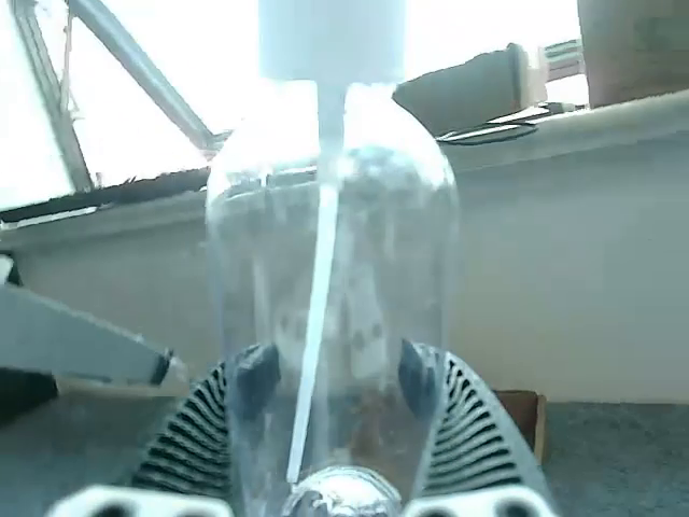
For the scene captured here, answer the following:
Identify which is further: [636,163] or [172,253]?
[172,253]

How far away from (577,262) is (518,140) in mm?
130

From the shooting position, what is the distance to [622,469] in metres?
0.376

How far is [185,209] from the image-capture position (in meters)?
0.539

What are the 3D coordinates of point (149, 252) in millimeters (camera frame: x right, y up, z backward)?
(-263, 8, -617)

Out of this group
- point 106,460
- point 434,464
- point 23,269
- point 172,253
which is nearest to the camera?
point 434,464

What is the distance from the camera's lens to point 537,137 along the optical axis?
1.292 ft

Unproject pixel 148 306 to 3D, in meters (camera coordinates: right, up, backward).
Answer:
(-0.277, -0.063, -0.646)

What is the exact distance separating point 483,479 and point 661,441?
37.8 cm

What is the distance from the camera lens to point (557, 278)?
45.5 centimetres

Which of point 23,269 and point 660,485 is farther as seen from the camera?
point 23,269

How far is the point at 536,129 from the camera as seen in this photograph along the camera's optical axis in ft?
1.281

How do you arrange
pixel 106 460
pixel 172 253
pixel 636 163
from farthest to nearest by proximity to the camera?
pixel 172 253
pixel 106 460
pixel 636 163

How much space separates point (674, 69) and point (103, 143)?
799mm

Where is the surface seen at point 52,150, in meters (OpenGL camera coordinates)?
(-0.488, 0.174, -0.781)

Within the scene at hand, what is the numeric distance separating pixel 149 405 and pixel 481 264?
1.589 feet

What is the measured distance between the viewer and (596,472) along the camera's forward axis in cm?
37.9

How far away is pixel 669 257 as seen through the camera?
419mm

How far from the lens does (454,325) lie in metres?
0.503

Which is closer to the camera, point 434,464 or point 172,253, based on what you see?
point 434,464

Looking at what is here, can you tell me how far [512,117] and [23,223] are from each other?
61.3 cm

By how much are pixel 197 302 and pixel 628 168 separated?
49.3 centimetres

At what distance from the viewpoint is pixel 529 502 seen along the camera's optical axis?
0.321ft
